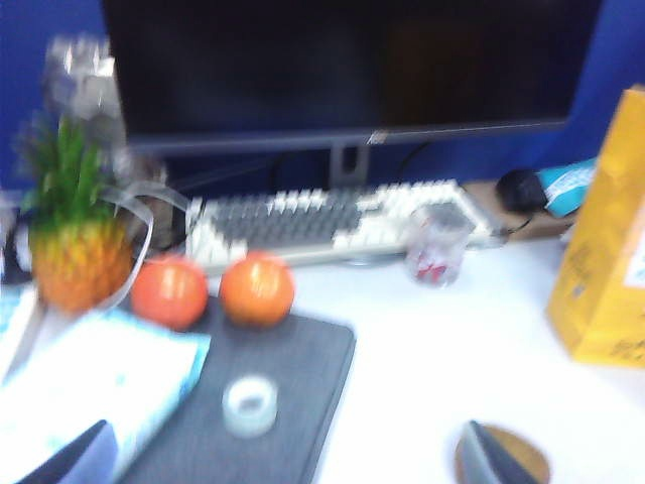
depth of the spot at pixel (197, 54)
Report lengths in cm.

~49.7 centimetres

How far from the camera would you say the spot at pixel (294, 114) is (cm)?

~56.2 centimetres

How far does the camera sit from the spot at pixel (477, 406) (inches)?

~17.5 inches

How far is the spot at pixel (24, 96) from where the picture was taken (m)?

~0.600 metres

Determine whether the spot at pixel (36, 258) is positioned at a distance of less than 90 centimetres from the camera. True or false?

True

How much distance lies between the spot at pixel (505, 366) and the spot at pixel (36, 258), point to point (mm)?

~506 millimetres

